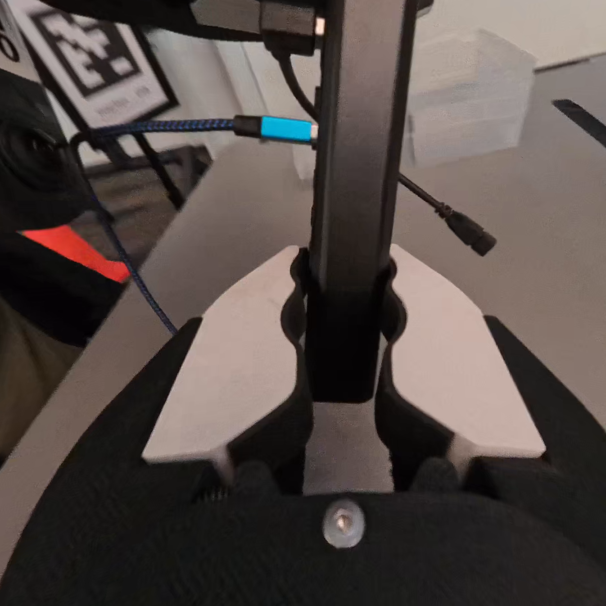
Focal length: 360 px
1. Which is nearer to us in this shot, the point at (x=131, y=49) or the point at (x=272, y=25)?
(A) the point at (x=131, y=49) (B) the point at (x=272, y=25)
(B)
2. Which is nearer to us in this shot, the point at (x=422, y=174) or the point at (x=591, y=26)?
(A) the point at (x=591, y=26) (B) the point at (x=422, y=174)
(B)
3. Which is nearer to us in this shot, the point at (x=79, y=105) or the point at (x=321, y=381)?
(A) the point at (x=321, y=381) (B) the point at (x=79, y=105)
(A)
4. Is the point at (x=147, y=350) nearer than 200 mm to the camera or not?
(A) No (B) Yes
(A)
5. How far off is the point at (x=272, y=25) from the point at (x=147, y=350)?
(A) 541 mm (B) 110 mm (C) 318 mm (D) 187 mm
(C)
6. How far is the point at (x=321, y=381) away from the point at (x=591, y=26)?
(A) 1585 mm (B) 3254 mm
(B)
